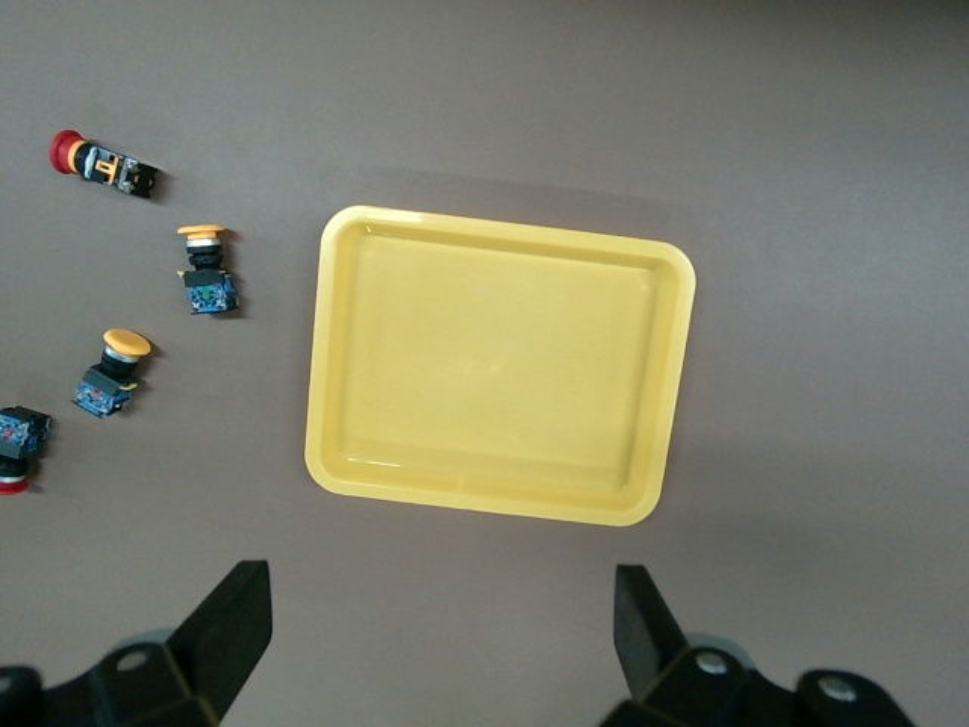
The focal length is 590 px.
From this vantage point, how far off is the red cap at 62,143?
About 49.8 cm.
I'm curious how wide the yellow tray is.
About 33.4 cm.
From the yellow tray at 500,359, how far is the red cap at 62,143?
About 42.4 cm.
